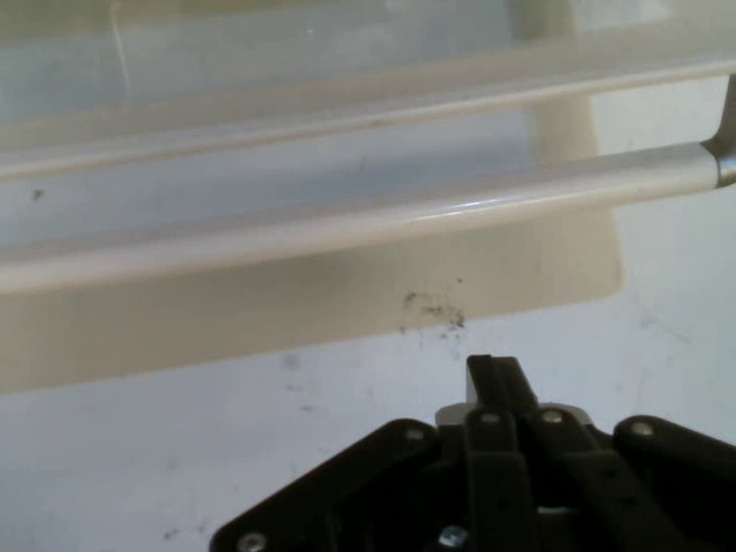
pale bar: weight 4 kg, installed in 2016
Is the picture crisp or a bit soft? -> A bit soft
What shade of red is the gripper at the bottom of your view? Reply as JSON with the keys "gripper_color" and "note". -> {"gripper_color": "black", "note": "The gripper is black, not red."}
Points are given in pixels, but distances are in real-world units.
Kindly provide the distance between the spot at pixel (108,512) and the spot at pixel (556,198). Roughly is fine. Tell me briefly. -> roughly 257 mm
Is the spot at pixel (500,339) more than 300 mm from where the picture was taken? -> yes
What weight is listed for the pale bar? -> 4 kg
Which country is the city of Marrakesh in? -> Marrakesh is in Morocco.
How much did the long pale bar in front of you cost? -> I can't tell what the bar cost from a photo.
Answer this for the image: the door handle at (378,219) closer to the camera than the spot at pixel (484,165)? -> yes
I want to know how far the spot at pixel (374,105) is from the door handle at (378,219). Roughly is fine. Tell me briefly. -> Just about 46 mm.
